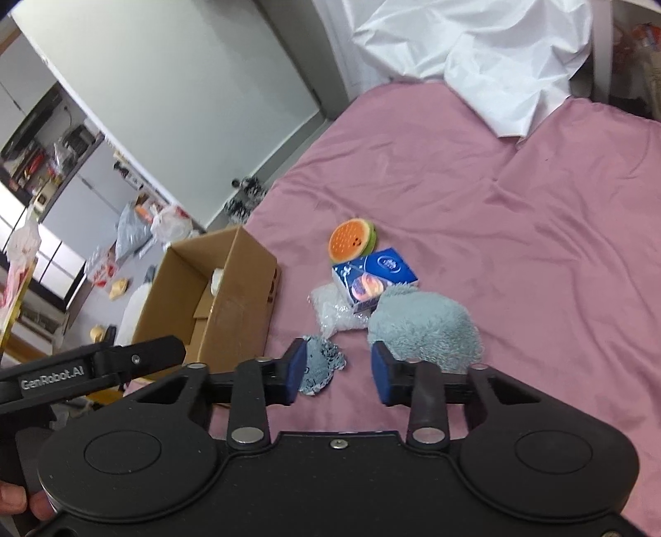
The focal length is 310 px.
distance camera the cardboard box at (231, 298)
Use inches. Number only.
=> 12.5
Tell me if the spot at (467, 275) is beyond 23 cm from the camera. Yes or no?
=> Yes.
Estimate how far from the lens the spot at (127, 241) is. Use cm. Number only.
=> 177.8
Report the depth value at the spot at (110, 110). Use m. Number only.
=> 0.873
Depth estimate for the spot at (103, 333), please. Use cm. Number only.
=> 150.3
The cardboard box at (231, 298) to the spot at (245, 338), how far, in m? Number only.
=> 0.048
